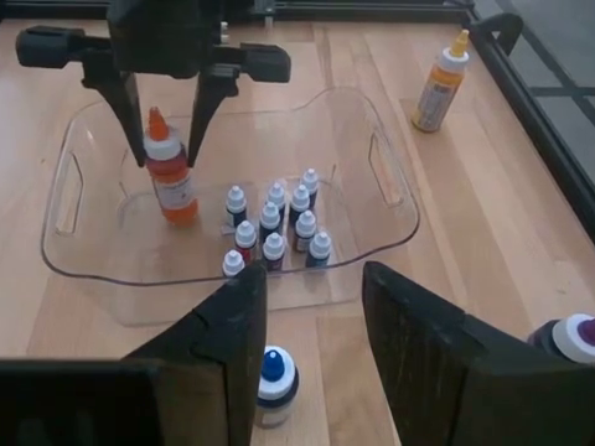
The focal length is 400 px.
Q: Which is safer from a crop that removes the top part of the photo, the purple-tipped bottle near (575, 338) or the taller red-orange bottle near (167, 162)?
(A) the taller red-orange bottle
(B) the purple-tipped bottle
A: B
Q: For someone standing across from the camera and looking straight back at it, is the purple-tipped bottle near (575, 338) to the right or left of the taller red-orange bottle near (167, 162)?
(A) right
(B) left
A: B
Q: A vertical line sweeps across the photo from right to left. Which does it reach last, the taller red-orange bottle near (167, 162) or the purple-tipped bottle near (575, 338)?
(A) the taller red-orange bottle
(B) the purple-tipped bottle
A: A
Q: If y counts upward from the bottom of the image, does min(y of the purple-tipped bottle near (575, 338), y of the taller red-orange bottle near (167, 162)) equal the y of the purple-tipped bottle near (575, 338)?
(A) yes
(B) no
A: A
